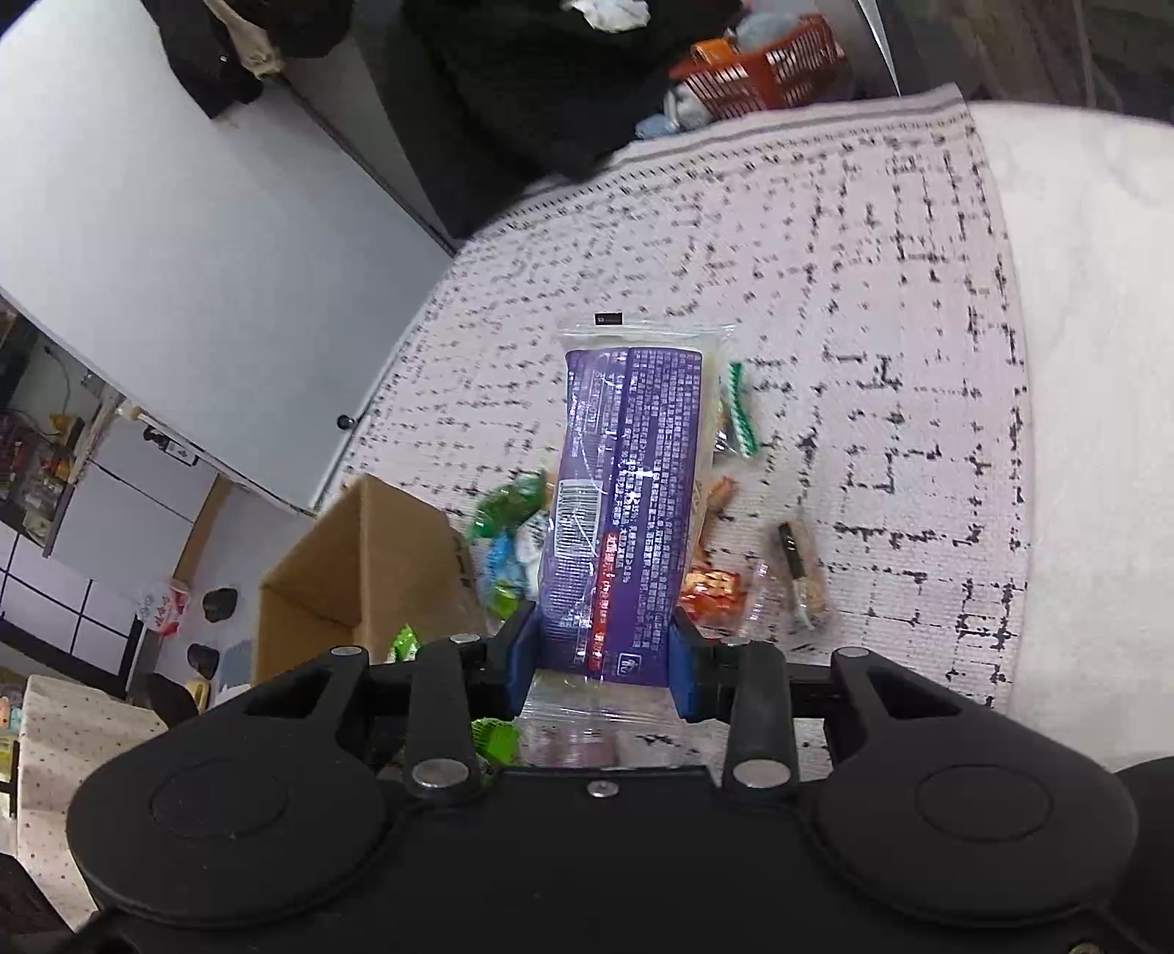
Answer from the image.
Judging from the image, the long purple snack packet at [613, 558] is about 4 inches long.
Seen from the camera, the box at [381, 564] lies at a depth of 11 inches.
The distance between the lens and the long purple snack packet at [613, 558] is 5 inches.
